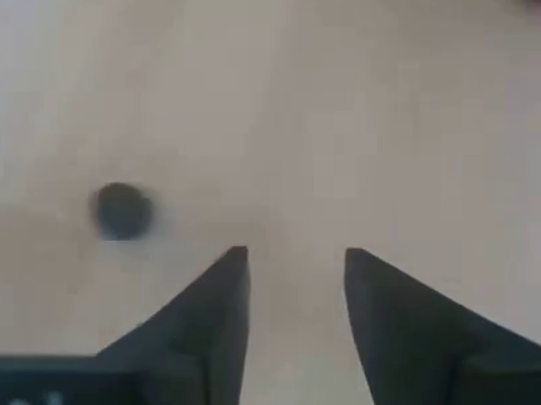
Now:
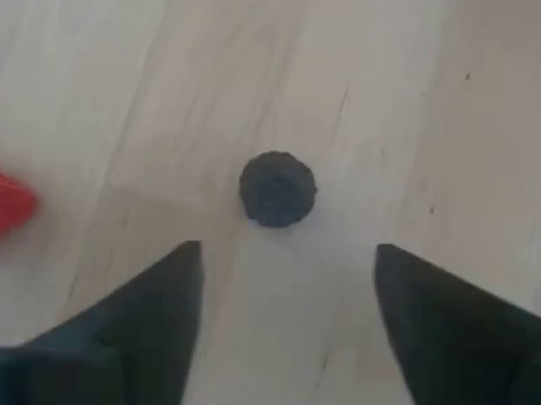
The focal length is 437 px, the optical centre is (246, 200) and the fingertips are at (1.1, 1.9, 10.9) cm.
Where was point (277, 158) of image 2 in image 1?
[116, 189]
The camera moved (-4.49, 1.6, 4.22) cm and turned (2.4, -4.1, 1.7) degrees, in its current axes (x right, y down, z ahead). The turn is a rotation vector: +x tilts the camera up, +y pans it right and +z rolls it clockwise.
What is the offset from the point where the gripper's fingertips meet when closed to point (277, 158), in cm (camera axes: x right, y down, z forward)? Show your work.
Match in image 1: (116, 189)
Lens distortion: small
With the camera's turn undone = (116, 189) rotated by (-2.4, 4.1, -1.7) degrees = (149, 211)
Disparity in x = 149 - 277 = -128 px
Pixels from centre = 149 - 246 = -97 px
Depth = (focal length × move right - pixels from centre × move ahead) / disparity = (437 × (-4.49) - (-97) × 4.22) / (-128) = (-1962.13 - (-409.34)) / (-128) = -1552.79 / (-128) = 12.1 cm
Right of the camera = (x - centre x) × depth / focal length = (277 - 246) × 12.1 / 437 = 0.9 cm
Down from the camera = (y - centre y) × depth / focal length = (158 - 200) × 12.1 / 437 = -1.2 cm
Offset = (right, down, depth) - fingertips = (0.9, -1.2, 12.1) - (1.1, 1.9, 10.9) = (-0.2, -3.1, 1.2) cm
Between the fingers? no
